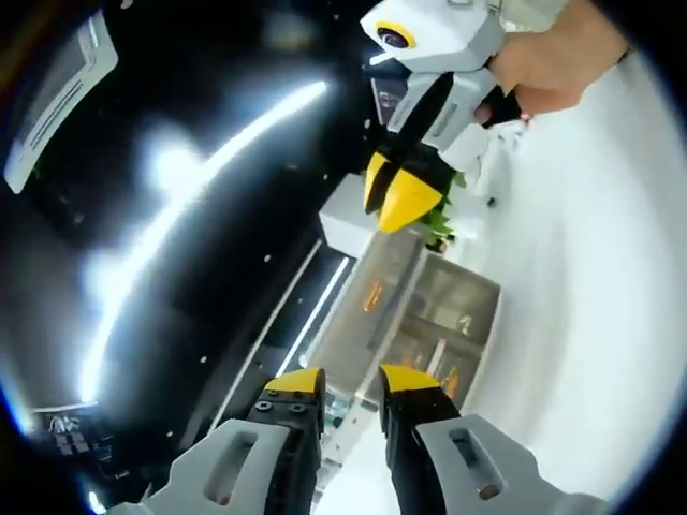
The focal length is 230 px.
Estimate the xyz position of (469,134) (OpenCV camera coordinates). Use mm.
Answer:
(69, -72, 102)

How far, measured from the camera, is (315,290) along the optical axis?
452.2 cm

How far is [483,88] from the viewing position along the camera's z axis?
0.083 metres

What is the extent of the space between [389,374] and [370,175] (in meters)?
0.140

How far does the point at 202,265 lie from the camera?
2.157 metres

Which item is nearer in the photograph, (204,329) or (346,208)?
(204,329)

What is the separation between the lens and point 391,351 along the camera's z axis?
267mm

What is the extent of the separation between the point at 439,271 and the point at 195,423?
4.146 m

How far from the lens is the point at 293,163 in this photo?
2829mm

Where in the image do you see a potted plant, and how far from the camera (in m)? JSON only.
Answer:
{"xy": [442, 220], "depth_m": 0.536}

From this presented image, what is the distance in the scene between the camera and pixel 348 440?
1968 mm

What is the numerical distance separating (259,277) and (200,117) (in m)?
2.246

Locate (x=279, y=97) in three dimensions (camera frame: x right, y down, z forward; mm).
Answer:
(-820, -1966, 2118)

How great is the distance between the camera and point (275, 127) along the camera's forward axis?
2.314 meters

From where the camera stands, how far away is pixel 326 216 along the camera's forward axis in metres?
3.531

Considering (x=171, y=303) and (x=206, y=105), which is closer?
(x=206, y=105)

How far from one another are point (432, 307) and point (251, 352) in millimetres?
3809

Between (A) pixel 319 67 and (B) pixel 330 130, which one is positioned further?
(B) pixel 330 130
